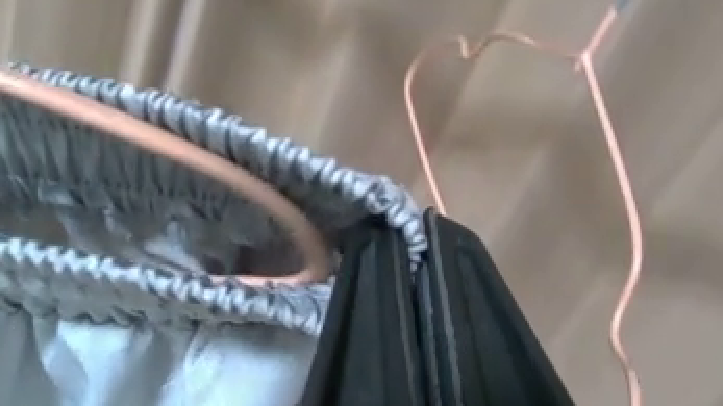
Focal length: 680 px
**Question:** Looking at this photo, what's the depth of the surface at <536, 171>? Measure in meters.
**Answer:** Estimated at 0.587 meters.

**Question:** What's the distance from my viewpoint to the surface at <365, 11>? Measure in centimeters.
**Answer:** Looks like 60.7 centimeters.

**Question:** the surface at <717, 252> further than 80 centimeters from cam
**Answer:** Nope

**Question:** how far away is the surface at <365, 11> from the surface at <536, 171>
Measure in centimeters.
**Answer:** I'd say 20.3 centimeters.

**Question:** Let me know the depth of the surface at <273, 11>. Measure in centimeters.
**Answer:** It's about 64.6 centimeters away.

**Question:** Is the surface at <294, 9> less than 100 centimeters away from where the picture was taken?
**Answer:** Yep

